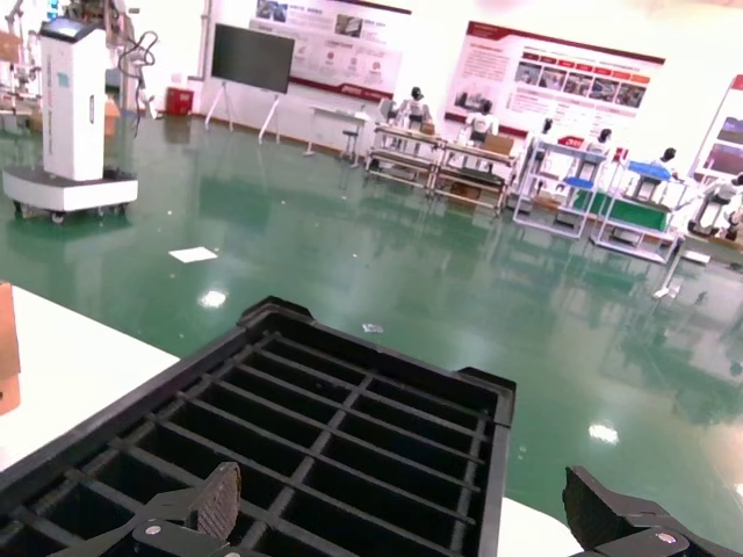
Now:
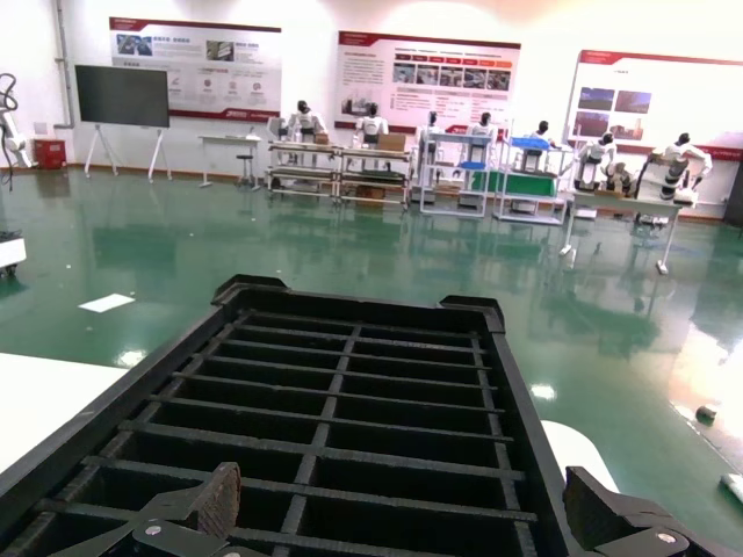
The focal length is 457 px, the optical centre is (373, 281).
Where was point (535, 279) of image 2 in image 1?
[620, 316]
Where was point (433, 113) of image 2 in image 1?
[549, 120]
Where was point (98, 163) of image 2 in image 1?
[217, 116]
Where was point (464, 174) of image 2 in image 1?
[568, 190]
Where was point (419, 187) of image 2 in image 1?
[517, 194]
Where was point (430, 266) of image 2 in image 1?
[507, 280]
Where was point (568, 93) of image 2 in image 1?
[708, 121]
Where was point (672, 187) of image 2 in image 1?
out of view
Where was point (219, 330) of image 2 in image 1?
[237, 351]
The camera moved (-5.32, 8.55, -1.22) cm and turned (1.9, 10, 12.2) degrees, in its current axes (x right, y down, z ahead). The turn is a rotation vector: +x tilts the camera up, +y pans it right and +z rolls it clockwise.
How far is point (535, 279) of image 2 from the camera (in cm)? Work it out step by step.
Match in image 1: (620, 316)
Lens distortion: small
Without the rotation = (620, 316) rotated by (-1.9, -10, -12.2) degrees = (529, 287)
Disparity in y = 287 - 279 = 8 px, too small to triangulate
Depth ≈ 373.7 cm
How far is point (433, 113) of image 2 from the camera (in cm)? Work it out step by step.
Match in image 1: (549, 120)
Lens distortion: small
Without the rotation = (549, 120) rotated by (-1.9, -10, -12.2) degrees = (428, 120)
Disparity in y = 120 - 113 = 7 px, too small to triangulate
Depth ≈ 634.7 cm
